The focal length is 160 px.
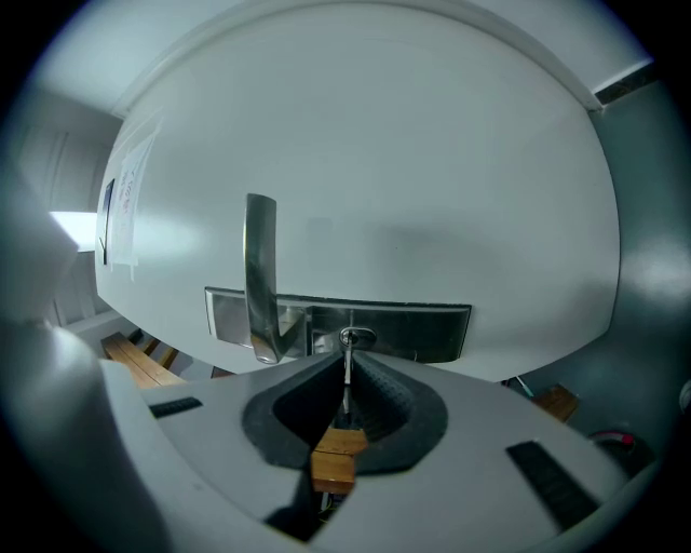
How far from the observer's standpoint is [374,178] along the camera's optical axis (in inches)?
6.21

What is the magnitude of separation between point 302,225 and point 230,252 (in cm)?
10.1

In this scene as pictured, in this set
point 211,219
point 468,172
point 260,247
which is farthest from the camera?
point 211,219

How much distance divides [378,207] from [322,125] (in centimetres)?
12.3

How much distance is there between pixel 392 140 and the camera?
0.151 metres

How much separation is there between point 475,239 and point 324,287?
0.181 meters

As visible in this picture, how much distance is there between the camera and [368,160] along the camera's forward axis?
0.155 m

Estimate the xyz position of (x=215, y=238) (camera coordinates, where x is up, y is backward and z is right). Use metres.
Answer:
(0.047, -0.177, -0.171)

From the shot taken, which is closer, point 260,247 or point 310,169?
point 260,247

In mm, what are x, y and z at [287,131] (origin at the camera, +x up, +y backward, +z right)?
(175, -156, -72)

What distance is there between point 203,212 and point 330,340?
0.241m

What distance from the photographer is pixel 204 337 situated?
19.7cm

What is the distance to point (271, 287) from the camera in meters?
0.123

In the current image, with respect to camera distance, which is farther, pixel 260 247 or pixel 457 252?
pixel 457 252

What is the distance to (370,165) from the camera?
15.6 cm

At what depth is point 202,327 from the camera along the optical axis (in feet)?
0.641

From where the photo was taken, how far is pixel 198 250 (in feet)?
0.595

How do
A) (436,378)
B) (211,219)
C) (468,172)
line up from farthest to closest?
(211,219), (468,172), (436,378)

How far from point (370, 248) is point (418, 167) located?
0.106 m

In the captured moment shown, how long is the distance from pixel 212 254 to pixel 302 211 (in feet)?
0.453

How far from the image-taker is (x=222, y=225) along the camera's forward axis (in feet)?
0.573

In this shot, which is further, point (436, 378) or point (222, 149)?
point (222, 149)

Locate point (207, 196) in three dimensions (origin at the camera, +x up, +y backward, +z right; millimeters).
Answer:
(107, -172, -191)
